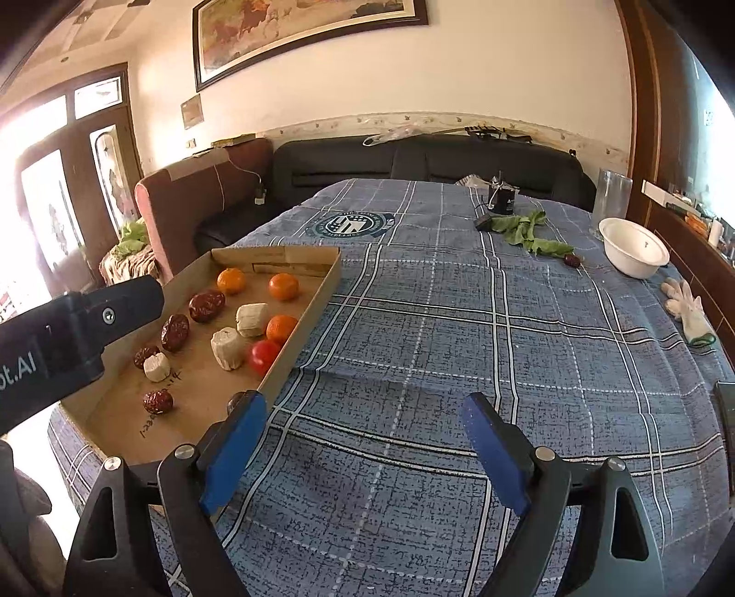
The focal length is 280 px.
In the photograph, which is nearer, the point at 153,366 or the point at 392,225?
the point at 153,366

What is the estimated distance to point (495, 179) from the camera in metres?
0.95

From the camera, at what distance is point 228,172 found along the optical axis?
1383 millimetres

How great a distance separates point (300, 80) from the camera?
1322 millimetres

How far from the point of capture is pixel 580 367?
0.658 ft

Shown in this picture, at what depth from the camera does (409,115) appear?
4.209 ft

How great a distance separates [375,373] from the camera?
0.722 ft

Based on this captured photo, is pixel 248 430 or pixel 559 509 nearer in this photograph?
pixel 559 509

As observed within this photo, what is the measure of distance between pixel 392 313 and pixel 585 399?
8.04 inches

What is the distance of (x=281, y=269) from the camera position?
34.7 centimetres

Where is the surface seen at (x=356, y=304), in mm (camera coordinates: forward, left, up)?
(298, 7, 13)

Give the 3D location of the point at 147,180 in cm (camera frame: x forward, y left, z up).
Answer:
(98.3, 108.7, 68.9)

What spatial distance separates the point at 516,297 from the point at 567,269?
132 millimetres

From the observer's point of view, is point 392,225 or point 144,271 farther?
point 144,271

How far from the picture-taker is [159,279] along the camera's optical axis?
4.532ft

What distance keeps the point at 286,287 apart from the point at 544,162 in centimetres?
137.2

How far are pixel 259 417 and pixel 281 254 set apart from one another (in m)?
0.27

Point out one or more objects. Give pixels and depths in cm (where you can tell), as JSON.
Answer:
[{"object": "white glove", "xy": [687, 308]}, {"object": "white bowl", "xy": [634, 247]}, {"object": "glass jar", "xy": [613, 198]}, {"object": "dark date", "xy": [572, 261], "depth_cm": 32.7}]
